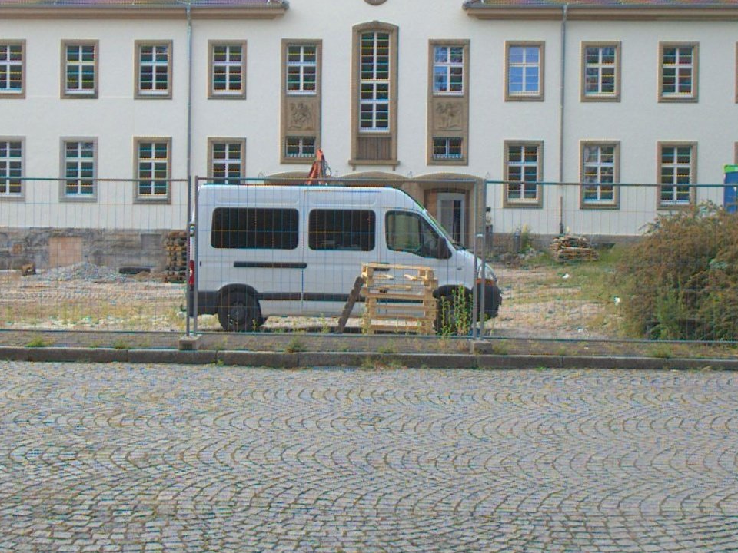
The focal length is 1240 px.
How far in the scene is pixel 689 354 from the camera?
49.2ft

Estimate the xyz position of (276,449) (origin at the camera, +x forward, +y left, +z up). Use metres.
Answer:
(8.25, 0.61, -1.10)

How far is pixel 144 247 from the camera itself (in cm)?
4929

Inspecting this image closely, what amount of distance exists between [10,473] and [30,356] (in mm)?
7507

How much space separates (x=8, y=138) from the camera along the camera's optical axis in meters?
49.1

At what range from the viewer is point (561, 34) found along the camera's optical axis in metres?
48.7

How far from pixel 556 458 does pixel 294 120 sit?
41.2m

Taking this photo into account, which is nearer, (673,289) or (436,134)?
(673,289)

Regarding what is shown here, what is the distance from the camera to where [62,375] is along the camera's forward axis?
12.5 m

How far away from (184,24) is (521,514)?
145 ft

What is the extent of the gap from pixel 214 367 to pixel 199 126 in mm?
35932

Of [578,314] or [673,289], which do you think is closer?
[673,289]

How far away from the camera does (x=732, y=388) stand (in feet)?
40.4

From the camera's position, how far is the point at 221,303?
21002mm

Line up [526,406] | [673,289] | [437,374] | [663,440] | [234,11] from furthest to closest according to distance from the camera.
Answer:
[234,11], [673,289], [437,374], [526,406], [663,440]

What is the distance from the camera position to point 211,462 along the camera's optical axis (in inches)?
309

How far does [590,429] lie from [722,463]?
4.80 ft

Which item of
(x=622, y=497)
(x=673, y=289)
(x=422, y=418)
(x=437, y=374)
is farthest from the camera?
(x=673, y=289)

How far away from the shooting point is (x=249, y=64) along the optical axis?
160ft

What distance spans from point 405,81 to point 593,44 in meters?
7.44

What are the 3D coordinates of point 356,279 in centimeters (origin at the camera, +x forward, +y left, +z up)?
(2066, 21, -5)

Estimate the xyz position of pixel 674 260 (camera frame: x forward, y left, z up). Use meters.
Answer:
(17.69, -4.28, 0.21)

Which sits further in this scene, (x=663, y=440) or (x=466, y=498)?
(x=663, y=440)
